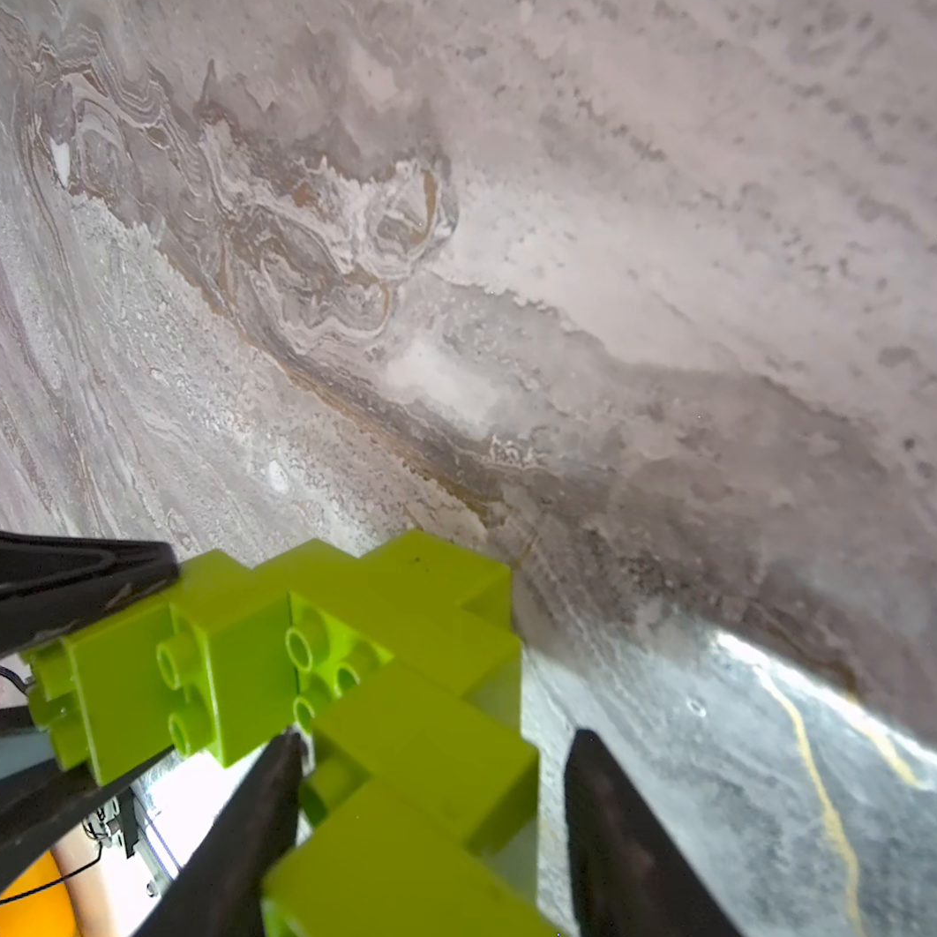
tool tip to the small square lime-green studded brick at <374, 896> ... 2.5 centimetres
